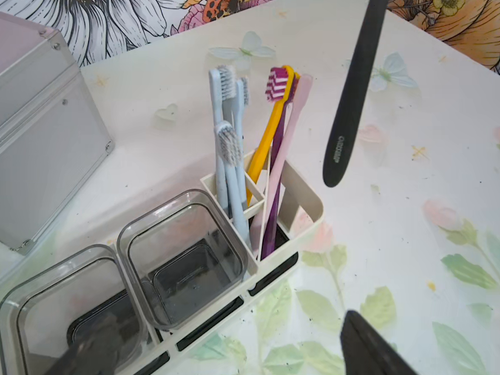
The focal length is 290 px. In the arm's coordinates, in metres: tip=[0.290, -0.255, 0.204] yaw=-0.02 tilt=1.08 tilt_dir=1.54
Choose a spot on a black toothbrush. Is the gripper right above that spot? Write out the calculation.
Black toothbrush: pixel (375, 16)
Spot straight below the gripper: (231, 364)
Offset right in the picture ≈ 0.066 m
Offset up in the picture ≈ 0.114 m
Picture right, in the arm's axes = (cos(yaw), sin(yaw)) = (cos(-0.02), sin(-0.02)) = (1.000, -0.020)
Picture up, in the arm's axes = (-sin(yaw), cos(yaw)) = (0.020, 1.000)
Move = offset right × picture right + offset up × picture up = 0.066 × (1.000, -0.020) + 0.114 × (0.020, 1.000) = (0.068, 0.113) m
Target = tip + move = (0.290, -0.255) + (0.068, 0.113) = (0.358, -0.142) m
Length of the move = √(0.068² + 0.113²) = 0.132 m
Lined up (within 0.02 m)? 0.132 ≥ 0.02, so no
